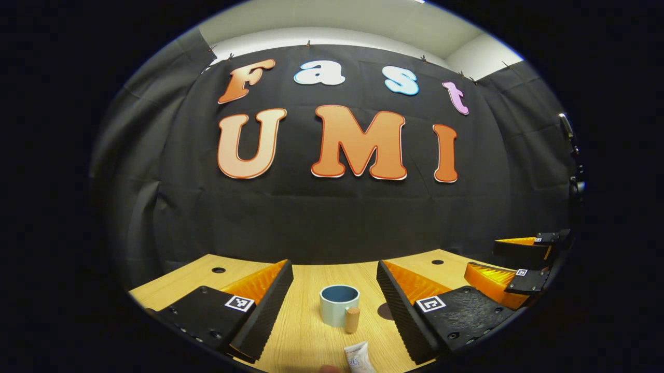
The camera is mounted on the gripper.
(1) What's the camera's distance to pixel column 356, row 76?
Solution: About 616mm
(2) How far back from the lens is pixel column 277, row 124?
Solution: About 594mm
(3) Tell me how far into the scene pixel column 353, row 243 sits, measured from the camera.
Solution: About 615mm
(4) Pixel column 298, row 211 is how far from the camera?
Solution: About 600mm
